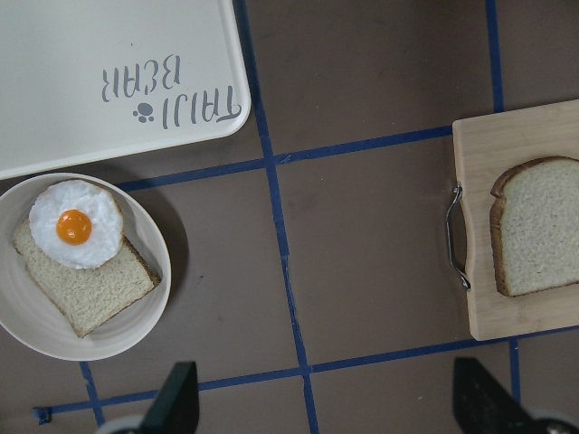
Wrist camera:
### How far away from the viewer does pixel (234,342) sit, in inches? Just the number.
18.6

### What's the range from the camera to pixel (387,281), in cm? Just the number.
46.0

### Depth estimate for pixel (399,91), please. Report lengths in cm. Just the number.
41.9

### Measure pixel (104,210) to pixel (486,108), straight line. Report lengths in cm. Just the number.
39.5

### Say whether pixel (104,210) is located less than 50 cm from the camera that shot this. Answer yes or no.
Yes.

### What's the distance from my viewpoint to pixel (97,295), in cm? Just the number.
44.3

